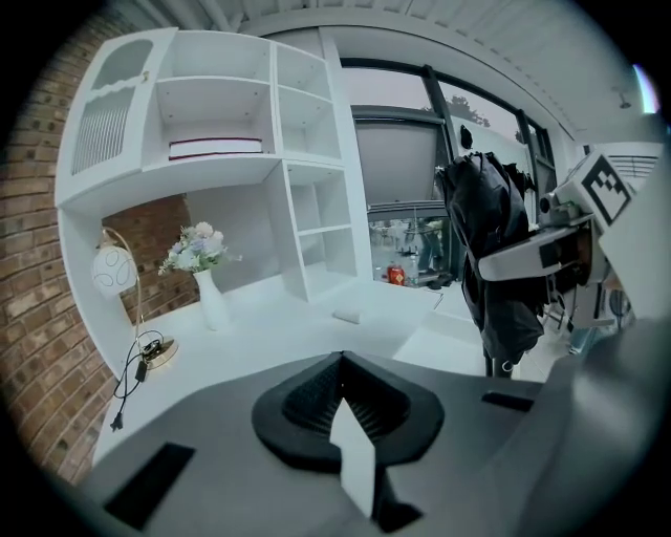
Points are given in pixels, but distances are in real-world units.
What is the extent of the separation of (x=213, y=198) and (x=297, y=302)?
34.62 inches

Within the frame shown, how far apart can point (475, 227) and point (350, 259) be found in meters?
0.62

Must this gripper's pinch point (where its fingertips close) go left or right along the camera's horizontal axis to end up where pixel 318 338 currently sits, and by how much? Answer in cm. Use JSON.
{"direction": "left", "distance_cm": 5.9}

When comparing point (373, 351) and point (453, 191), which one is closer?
point (453, 191)

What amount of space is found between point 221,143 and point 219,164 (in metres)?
0.06

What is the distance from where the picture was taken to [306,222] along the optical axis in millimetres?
790

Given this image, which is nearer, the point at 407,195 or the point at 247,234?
the point at 247,234

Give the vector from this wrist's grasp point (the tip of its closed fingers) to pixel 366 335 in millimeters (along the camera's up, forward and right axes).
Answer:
(-99, 251, 58)

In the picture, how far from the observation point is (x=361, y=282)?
69.0 centimetres

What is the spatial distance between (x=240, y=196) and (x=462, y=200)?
1082 millimetres

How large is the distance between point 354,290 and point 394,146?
1256mm

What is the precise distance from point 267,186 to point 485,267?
69.5 cm

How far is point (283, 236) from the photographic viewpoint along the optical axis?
56.5 cm

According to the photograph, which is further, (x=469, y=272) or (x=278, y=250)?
(x=278, y=250)

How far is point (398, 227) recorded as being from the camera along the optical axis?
1308 mm

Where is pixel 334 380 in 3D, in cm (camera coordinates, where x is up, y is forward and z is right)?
(-7.1, 9.2, -0.3)

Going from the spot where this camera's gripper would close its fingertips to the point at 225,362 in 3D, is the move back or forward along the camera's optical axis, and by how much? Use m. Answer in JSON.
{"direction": "forward", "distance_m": 0.193}

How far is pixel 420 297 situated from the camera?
496 mm

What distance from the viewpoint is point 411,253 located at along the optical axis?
139.7 centimetres

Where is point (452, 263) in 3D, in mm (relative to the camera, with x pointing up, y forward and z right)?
(75, 1334, 1090)

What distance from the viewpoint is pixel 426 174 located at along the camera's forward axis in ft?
3.83

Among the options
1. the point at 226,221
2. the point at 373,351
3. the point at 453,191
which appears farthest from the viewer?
the point at 226,221

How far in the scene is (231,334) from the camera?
0.42 metres

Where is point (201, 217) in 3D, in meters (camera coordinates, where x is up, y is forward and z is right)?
(0.348, 0.805, -0.884)

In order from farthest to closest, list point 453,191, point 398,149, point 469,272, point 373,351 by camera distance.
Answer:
point 398,149 > point 373,351 > point 469,272 > point 453,191

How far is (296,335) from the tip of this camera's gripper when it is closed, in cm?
33.0

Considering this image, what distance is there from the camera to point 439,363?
1.148 feet
